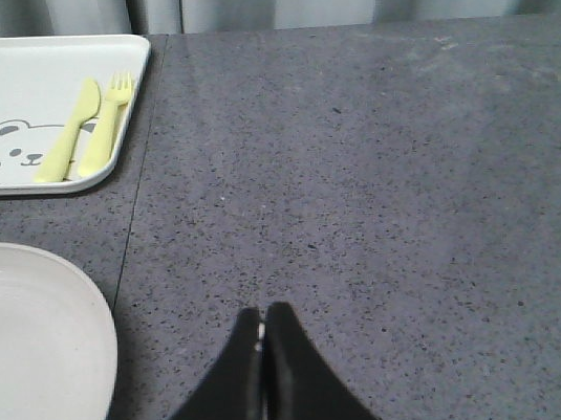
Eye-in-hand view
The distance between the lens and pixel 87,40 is 0.559 m.
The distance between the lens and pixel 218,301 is 0.309 m.
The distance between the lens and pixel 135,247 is 0.342 m.
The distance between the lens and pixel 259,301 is 0.308 m.
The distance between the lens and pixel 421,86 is 0.504 m.
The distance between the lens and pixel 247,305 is 0.306 m.
